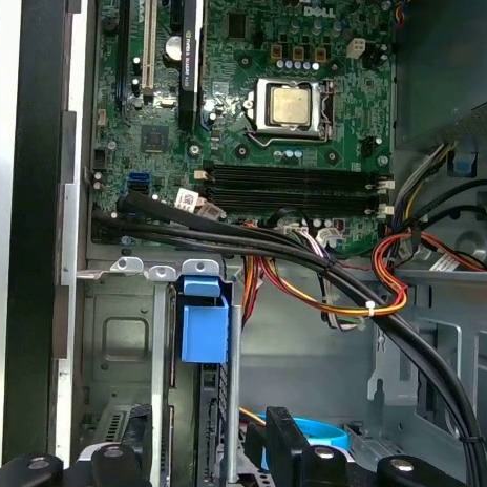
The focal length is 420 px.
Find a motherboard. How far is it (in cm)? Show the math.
Position in the image: (242, 109)
Opposite edges: (94, 122), (390, 126)
Span in the image = sqrt((390 - 94)^2 + (126 - 122)^2) = 296 px
True span ≈ 24.6 cm
Distance = focal length * true span / span in the image = 420 * 24.6 / 296 = 34.9 cm
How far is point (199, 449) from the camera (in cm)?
19.7
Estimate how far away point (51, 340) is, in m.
0.17
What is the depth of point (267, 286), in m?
0.36
